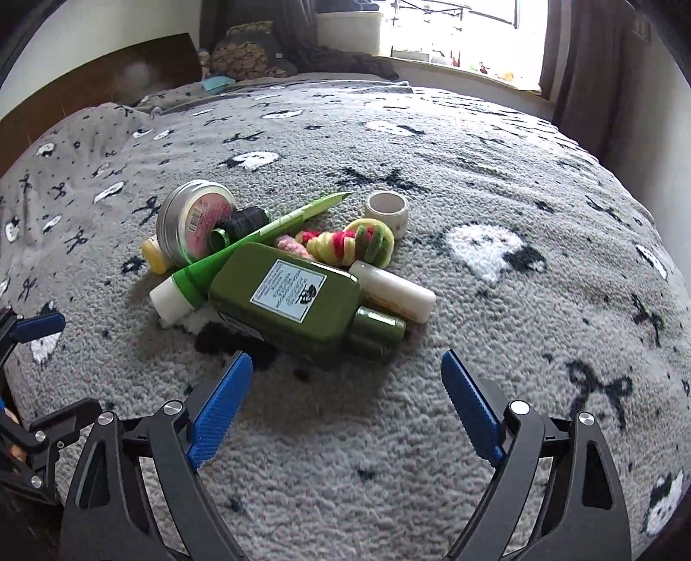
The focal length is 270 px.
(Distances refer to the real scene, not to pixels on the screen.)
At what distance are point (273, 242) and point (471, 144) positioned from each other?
1.196 feet

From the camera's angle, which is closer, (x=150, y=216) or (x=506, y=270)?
(x=506, y=270)

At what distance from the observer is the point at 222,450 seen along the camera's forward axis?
0.103 metres

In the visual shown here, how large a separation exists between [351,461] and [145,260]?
0.763ft

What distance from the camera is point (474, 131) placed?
1.314 feet

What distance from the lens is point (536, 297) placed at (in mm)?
160

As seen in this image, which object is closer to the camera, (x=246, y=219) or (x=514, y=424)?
(x=514, y=424)

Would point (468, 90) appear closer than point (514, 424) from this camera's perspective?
No

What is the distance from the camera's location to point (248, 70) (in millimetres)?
1094

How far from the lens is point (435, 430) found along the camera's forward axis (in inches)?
4.34

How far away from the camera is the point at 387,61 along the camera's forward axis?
1062 mm

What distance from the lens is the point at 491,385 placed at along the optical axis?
0.080m

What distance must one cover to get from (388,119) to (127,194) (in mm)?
471

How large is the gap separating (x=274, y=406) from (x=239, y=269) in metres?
0.076

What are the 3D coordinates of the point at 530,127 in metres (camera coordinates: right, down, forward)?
(0.574, -0.481, 0.563)

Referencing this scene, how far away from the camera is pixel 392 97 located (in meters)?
0.580

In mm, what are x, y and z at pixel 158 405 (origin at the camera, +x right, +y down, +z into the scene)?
(-108, 71, 114)

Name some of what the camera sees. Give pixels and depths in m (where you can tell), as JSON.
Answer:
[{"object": "green tube", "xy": [198, 277], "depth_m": 0.147}, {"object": "silver tin", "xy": [194, 220], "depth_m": 0.157}, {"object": "wooden headboard", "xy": [108, 73]}, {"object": "dark green bottle", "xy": [284, 297], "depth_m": 0.131}, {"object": "yellow-red scrunchie", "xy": [350, 243], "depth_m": 0.159}, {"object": "small white bottle", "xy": [393, 291], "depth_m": 0.147}]
